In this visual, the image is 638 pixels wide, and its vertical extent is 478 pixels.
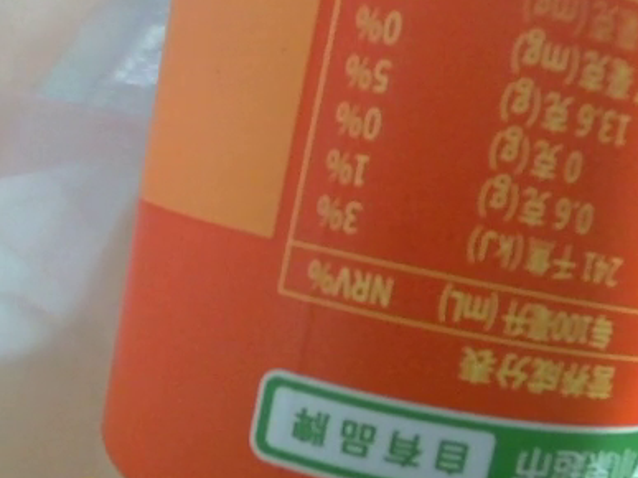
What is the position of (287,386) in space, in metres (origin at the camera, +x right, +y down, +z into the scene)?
(-0.003, 0.012, 0.054)

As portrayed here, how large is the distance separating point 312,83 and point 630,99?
0.085ft

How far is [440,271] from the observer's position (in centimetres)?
5.1

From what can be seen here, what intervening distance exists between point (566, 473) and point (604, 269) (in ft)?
0.06

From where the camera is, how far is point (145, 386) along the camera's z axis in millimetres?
61

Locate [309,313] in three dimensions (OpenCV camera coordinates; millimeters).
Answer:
(-1, 6, 53)

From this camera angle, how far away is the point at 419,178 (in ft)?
0.17

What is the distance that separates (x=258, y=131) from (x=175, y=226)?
1.2cm

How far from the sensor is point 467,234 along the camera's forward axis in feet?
0.17

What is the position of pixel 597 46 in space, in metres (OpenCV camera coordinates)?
(0.022, -0.015, 0.051)

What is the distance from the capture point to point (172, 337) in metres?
0.06

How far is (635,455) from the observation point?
0.06m

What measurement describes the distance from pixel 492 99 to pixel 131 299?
0.132ft

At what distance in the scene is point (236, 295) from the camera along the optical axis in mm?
55

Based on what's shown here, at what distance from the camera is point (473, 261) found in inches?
2.03

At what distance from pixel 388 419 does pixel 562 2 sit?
3.6 cm

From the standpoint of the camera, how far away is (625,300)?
0.06 metres

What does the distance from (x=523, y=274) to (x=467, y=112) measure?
0.01 meters
